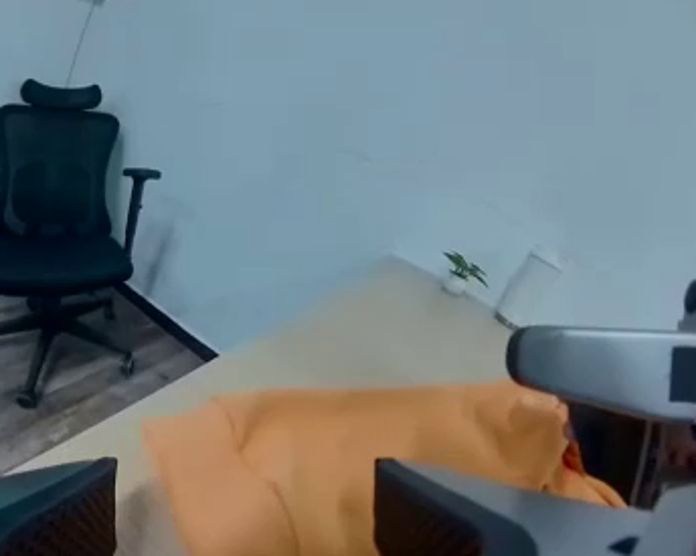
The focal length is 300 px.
The point at <255, 316> further away than the point at <490, 360>? True or false?
True.

The point at <120, 231> and the point at <247, 241>: which is further from the camera?
The point at <120, 231>.

Say whether the point at <146, 290> is located less than 300 centimetres from the camera that shot this. True or false?
True.

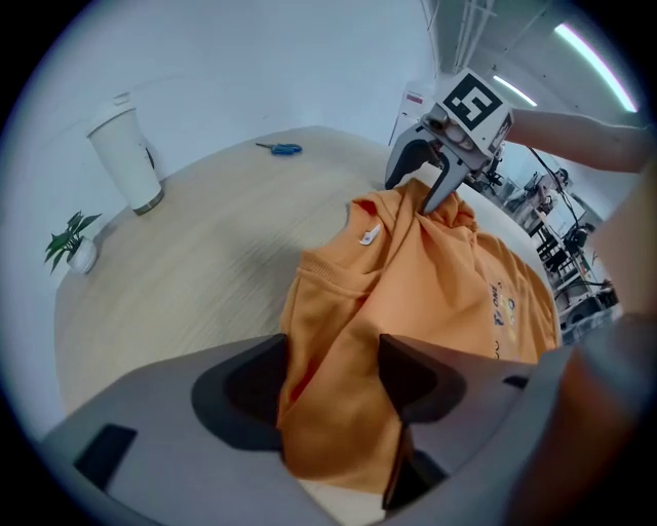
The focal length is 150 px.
The point at <378, 205> further away than the point at <287, 173>? True or false?
False.

The point at <402, 127> and the point at <462, 241>: which is further from the camera?
The point at <402, 127>.

Say whether the point at <355, 303> is located less than 7 centimetres from the camera that shot this. True or false?
False.

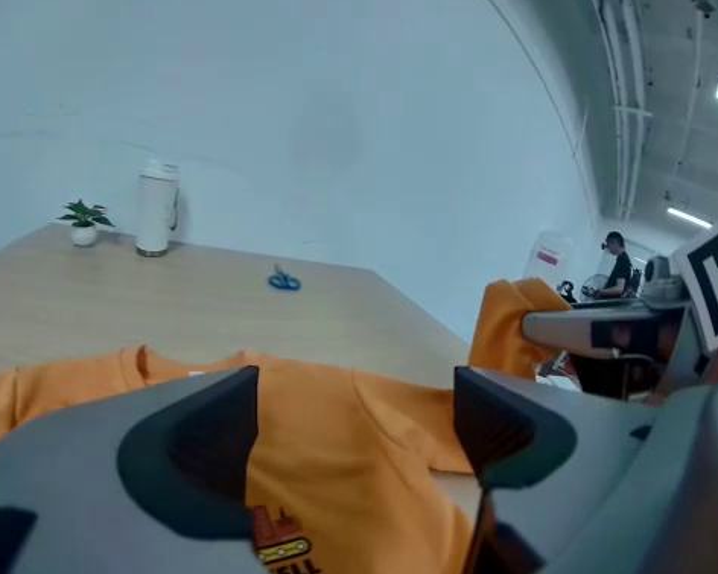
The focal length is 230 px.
The point at <479, 358> further away than the point at <254, 183>? True or false?
False.

The point at <443, 312> and the point at <184, 105>: which is further from the camera?
The point at <443, 312>.

Say whether the point at <253, 335> is located less than 20 centimetres from the camera that shot this. True or false?
False.

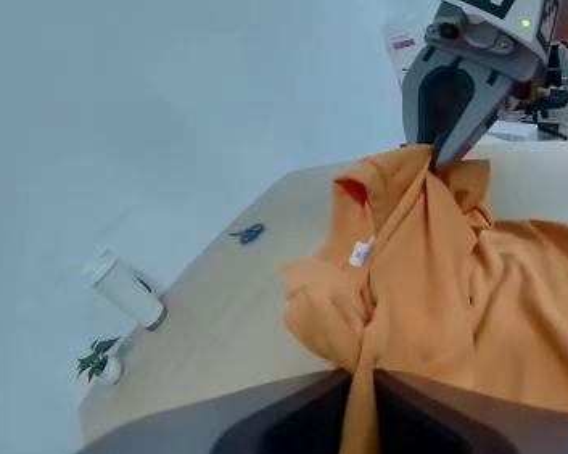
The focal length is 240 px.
The point at <438, 123> further away than the point at <246, 145>? True or false?
False.

The point at <531, 305> and the point at <544, 388>: which is further from the camera?
The point at <531, 305>.

Say whether the point at <504, 65> is located less than 30 centimetres from the camera that shot this. True or false?
True.

